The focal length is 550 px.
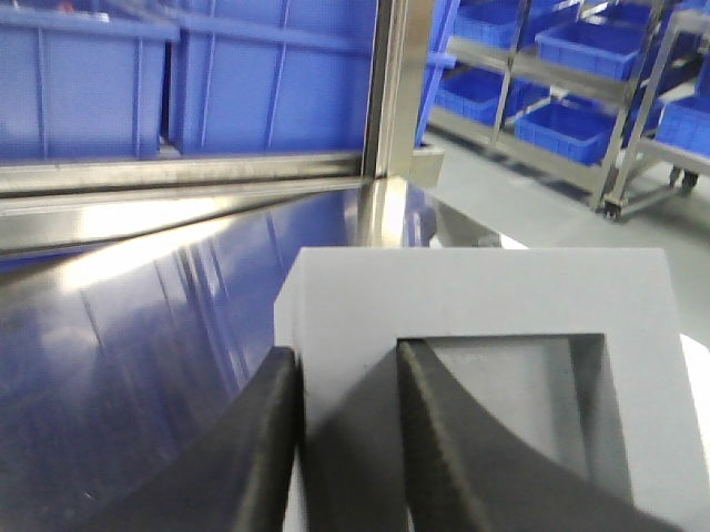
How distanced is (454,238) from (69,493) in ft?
1.53

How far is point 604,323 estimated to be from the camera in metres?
0.12

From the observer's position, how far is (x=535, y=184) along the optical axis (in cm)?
282.7

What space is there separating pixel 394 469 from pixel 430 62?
839mm

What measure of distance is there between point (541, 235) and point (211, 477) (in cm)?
244.9

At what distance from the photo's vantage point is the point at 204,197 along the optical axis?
2.150ft

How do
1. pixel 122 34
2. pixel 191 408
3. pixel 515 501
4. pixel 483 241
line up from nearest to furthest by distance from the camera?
1. pixel 515 501
2. pixel 191 408
3. pixel 122 34
4. pixel 483 241

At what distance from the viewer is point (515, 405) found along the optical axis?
0.410 feet

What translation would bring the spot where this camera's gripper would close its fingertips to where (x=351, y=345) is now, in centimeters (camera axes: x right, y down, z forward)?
(0.1, -0.9, -0.9)

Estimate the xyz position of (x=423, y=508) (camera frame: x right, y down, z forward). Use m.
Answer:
(0.014, 0.046, 0.097)

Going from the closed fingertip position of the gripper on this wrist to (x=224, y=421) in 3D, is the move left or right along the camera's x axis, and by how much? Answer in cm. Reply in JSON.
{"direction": "left", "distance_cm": 1.9}

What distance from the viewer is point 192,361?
1.436ft

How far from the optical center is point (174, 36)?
0.62 m

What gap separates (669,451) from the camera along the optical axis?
0.12 metres

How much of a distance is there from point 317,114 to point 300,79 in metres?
0.06

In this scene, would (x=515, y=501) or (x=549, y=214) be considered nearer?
(x=515, y=501)

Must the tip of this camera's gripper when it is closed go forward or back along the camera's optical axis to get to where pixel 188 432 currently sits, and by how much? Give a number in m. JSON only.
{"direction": "forward", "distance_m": 0.259}

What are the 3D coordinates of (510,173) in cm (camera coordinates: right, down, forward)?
(88.9, -37.7, 293.7)

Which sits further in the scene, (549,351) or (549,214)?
(549,214)

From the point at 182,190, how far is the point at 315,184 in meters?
0.19

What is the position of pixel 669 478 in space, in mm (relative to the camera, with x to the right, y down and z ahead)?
(70, 50, 118)

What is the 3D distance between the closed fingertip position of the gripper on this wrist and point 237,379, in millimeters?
323

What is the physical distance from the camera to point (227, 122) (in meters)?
0.72

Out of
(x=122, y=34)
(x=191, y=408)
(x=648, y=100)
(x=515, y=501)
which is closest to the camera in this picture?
(x=515, y=501)

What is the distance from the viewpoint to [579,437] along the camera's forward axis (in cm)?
12.6

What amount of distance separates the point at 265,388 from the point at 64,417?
351 mm

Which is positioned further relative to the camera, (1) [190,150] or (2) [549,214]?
(2) [549,214]
